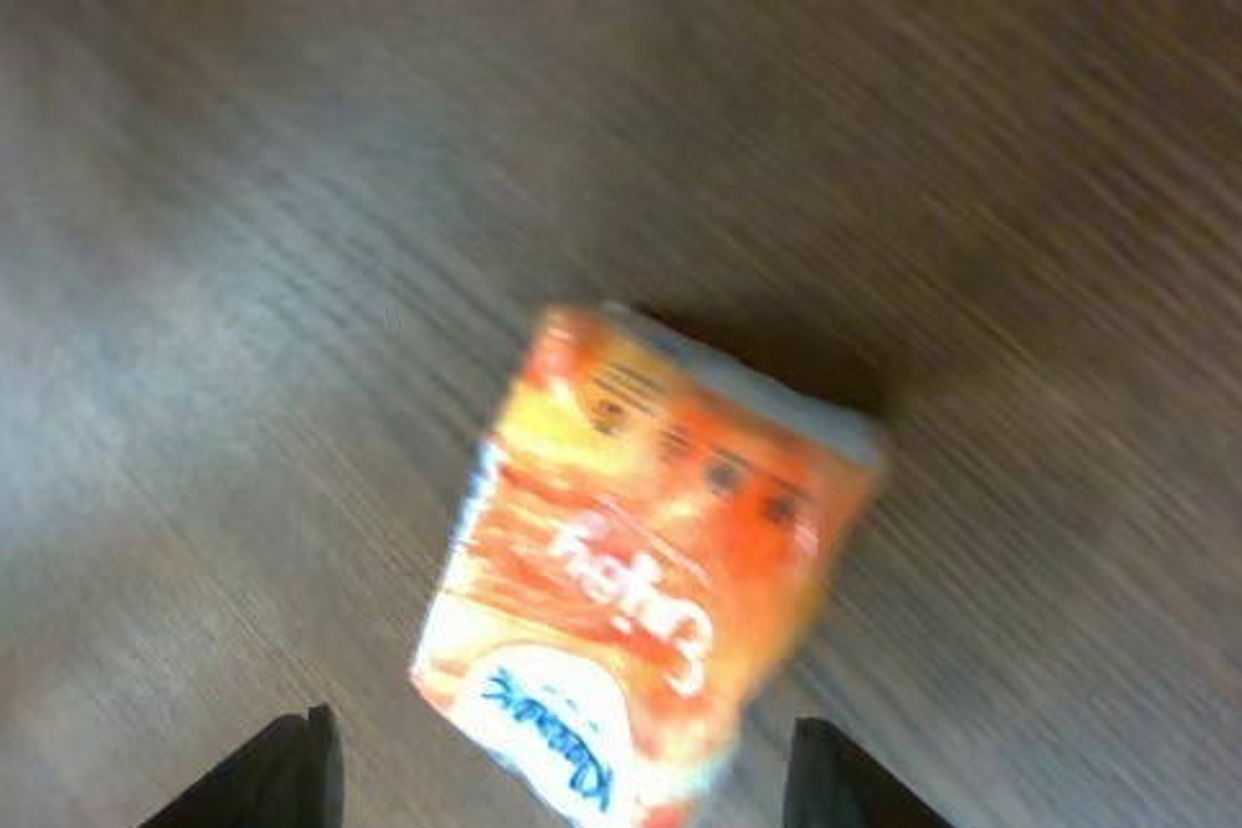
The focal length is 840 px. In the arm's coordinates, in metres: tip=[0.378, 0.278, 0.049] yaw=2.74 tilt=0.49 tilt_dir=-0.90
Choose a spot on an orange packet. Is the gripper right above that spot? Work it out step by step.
Orange packet: pixel (669, 489)
Spot straight below the gripper: (617, 673)
Offset right in the image: about 0.006 m
Offset up in the image: about 0.027 m
Image right, in the arm's axes = (cos(yaw), sin(yaw)) = (cos(2.74), sin(2.74)) = (-0.920, 0.391)
Image up, in the arm's axes = (-sin(yaw), cos(yaw)) = (-0.391, -0.920)
Move = offset right * image right + offset up * image up = 0.006 * (-0.920, 0.391) + 0.027 * (-0.391, -0.920) = (-0.016, -0.022) m
New position = tip + move = (0.378, 0.278) + (-0.016, -0.022) = (0.362, 0.256) m
Length of the move = sqrt((-0.016)^2 + (-0.022)^2) = 0.027 m
Lined up (within 0.02 m)? 0.027 >= 0.02, so no
